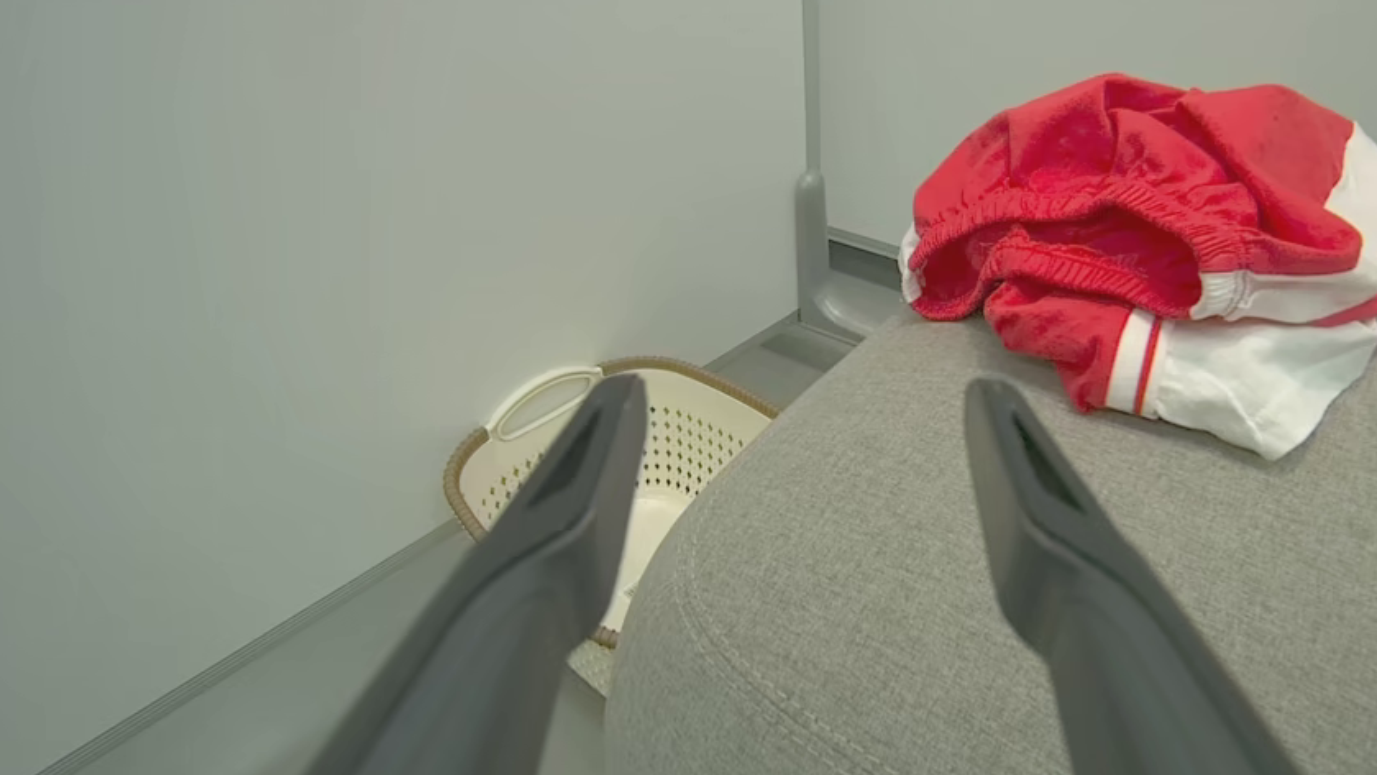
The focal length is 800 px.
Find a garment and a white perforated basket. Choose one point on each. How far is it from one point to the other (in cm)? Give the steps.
Garment: at (1164, 224), depth: about 30.7 cm
White perforated basket: at (711, 416), depth: about 72.4 cm
Gap in the image plane: about 23.3 cm
Depth gap = 72.4 - 30.7 = 41.7 cm
Straight-line distance = sqrt(gap in the image plane^2 + depth gap^2) = sqrt(23.3^2 + 41.7^2) = 47.8 cm
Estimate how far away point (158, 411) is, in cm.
48.5
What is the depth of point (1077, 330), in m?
0.322
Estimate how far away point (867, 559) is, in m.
0.288
